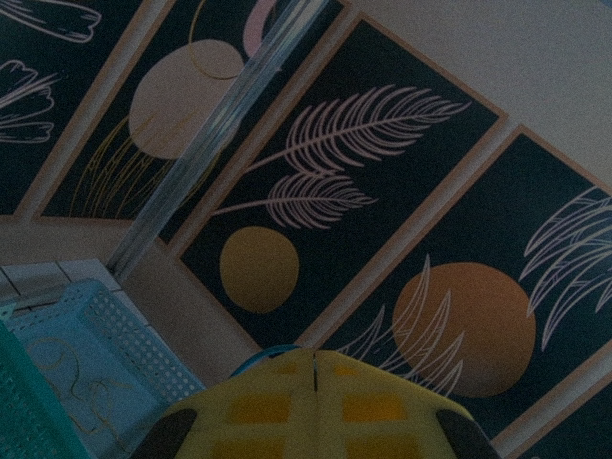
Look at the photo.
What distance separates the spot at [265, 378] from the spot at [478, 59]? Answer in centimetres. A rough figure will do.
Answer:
70 centimeters
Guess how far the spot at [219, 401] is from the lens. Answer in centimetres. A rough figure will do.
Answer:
7 centimeters
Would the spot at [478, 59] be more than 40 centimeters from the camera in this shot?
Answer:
Yes
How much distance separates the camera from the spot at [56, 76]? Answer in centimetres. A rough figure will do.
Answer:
49 centimeters
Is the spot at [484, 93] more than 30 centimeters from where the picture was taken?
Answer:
Yes
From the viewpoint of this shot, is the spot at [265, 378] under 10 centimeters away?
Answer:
Yes
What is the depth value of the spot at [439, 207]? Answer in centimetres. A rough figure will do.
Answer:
65 centimeters
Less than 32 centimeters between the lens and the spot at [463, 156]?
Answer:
No
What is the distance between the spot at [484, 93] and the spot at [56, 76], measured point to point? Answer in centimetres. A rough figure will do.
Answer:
64 centimeters
